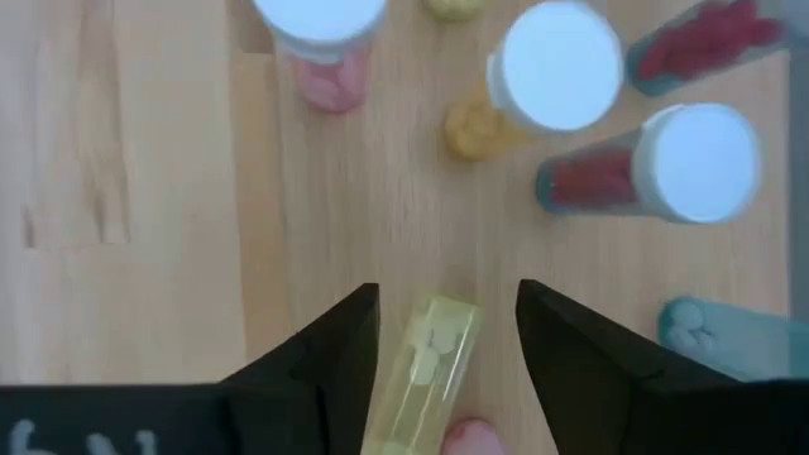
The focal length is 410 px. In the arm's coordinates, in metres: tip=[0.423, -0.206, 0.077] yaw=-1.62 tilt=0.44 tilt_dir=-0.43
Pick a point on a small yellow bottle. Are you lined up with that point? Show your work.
Small yellow bottle: at (432, 360)
Where the gripper would land: (424, 288)
Error right in the picture ≈ 0.004 m
Error up in the picture ≈ -0.026 m
Picture right, in the arm's axes = (cos(yaw), sin(yaw)) = (cos(-1.62), sin(-1.62)) = (-0.049, -0.999)
Picture up, in the arm's axes = (-sin(yaw), cos(yaw)) = (0.999, -0.049)
Move = error right · picture right + error up · picture up = 0.004 · (-0.049, -0.999) + (-0.026) · (0.999, -0.049) = (-0.026, -0.003) m
New position = tip + move = (0.423, -0.206) + (-0.026, -0.003) = (0.397, -0.209) m
Distance to move = √((-0.026)² + (-0.003)²) = 0.026 m
Lined up (within 0.02 m)? 0.026 ≥ 0.02, so no
